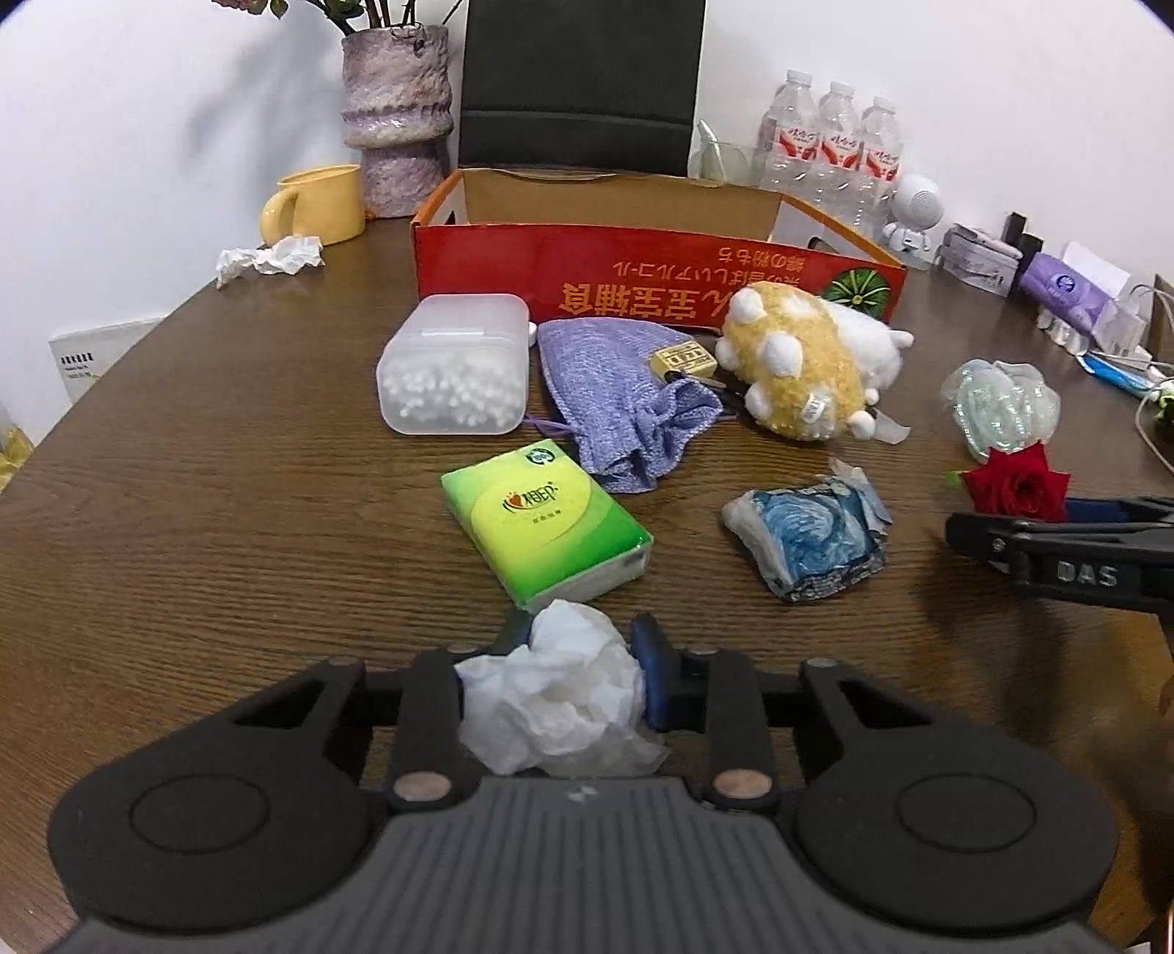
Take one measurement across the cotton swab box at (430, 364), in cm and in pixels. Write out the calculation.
Actual size ≈ 6.6 cm
Edges: (375, 365), (529, 364)
Size in the image = √((529 − 375)² + (365 − 364)²) = 154 px
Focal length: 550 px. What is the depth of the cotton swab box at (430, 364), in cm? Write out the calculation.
Distance = focal length × actual size ÷ size in the image = 550 × 6.6 ÷ 154 = 23.6 cm
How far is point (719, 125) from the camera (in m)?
0.58
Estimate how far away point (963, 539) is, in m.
0.18
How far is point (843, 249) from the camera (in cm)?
38.7
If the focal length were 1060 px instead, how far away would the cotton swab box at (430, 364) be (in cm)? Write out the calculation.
Distance = focal length × actual size ÷ size in the image = 1060 × 6.6 ÷ 154 = 45.4 cm
